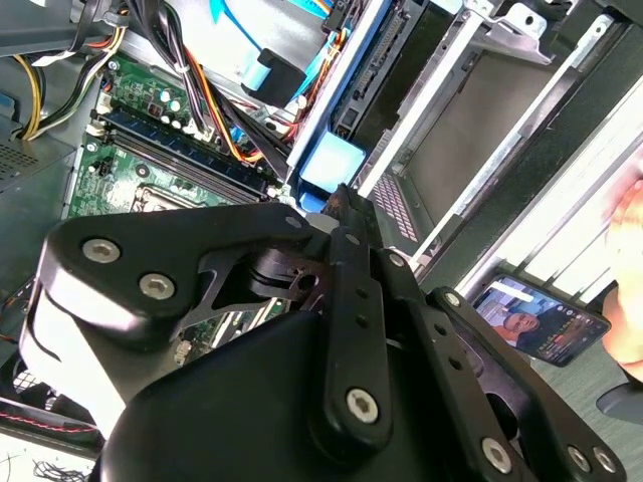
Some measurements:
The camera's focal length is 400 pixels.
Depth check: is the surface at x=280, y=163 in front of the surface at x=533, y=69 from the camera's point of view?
No.
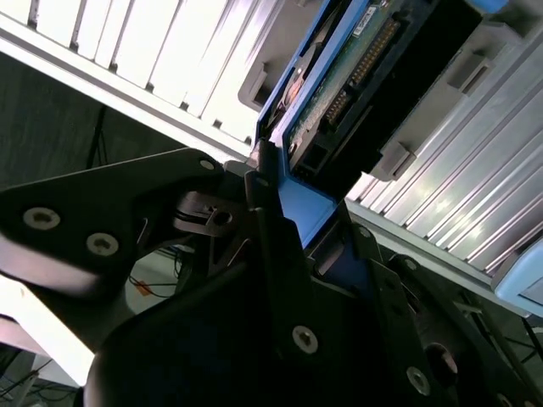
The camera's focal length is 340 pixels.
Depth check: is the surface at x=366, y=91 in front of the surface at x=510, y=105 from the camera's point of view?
Yes.
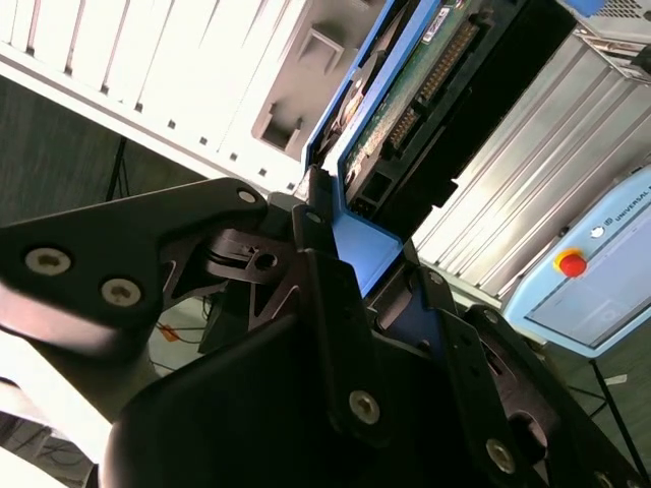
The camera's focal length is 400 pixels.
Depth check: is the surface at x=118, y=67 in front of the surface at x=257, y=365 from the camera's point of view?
No.
